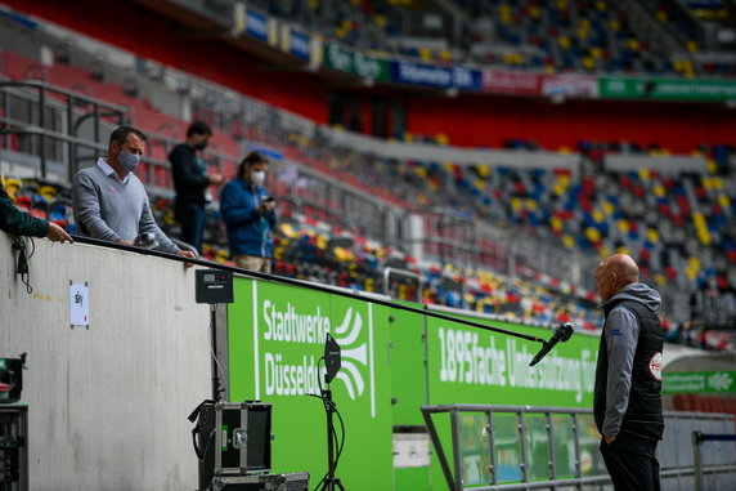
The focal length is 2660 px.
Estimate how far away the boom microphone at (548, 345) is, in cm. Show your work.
Opposite edges: (529, 366), (572, 324)
Actual size across the view ≈ 28.6 cm
Size in pixels = √((572 - 529)² + (366 - 324)²) = 60 px
Depth = focal length · actual size / size in pixels = 2660 · 28.6 / 60 = 1267.9 cm
